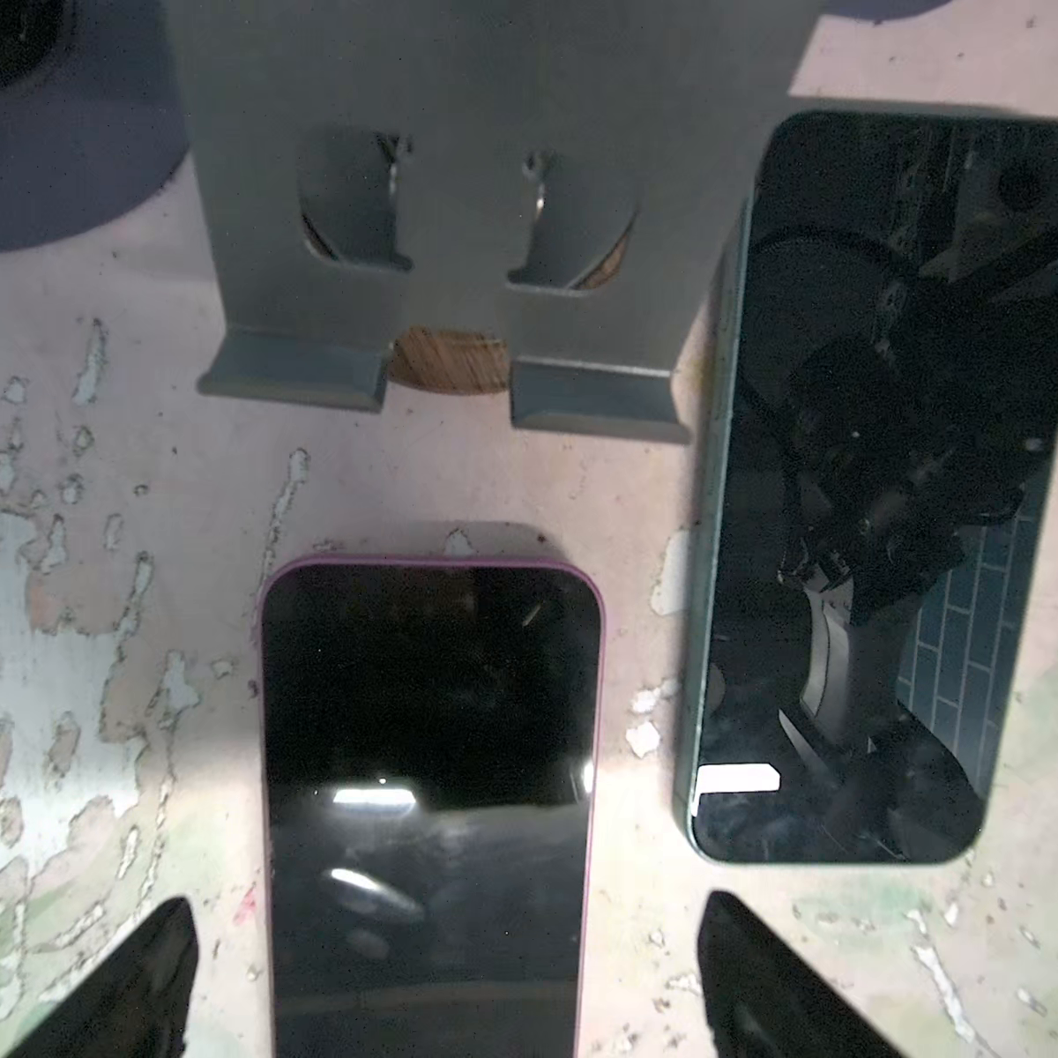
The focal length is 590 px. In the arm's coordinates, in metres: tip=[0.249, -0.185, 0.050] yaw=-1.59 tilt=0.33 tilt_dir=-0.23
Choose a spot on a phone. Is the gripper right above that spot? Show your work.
Phone: at (427, 666)
Where the gripper would land: (424, 799)
Error right in the picture ≈ 0.000 m
Error up in the picture ≈ 0.028 m
Picture right, in the arm's axes = (cos(yaw), sin(yaw)) = (cos(-1.59), sin(-1.59)) = (-0.019, -1.000)
Picture up, in the arm's axes = (-sin(yaw), cos(yaw)) = (1.000, -0.019)
Move = error right * picture right + error up * picture up = 0.000 * (-0.019, -1.000) + 0.028 * (1.000, -0.019) = (0.028, -0.001) m
Goal = tip + move = (0.249, -0.185) + (0.028, -0.001) = (0.277, -0.186) m
Length of the move = sqrt(0.028^2 + (-0.001)^2) = 0.028 m
Lined up (within 0.02 m)? 0.028 >= 0.02, so no
